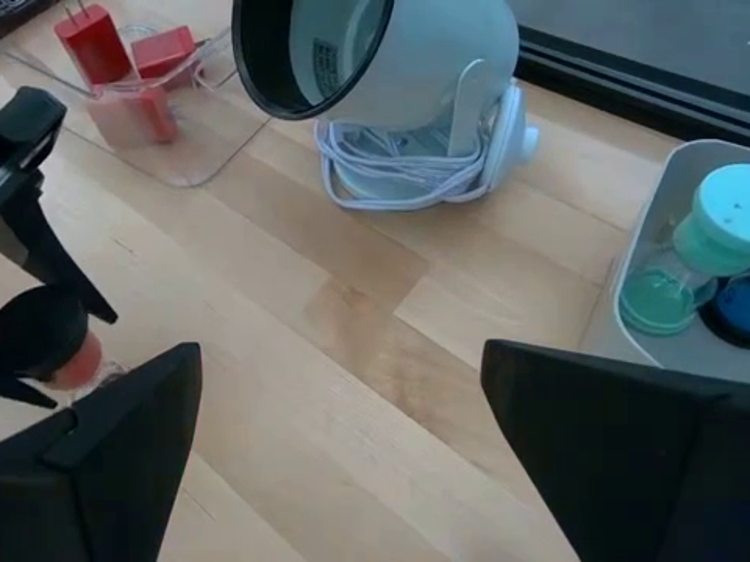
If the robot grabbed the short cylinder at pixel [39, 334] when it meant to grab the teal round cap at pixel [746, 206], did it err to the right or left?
left
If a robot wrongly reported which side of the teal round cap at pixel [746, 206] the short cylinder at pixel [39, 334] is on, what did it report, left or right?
right
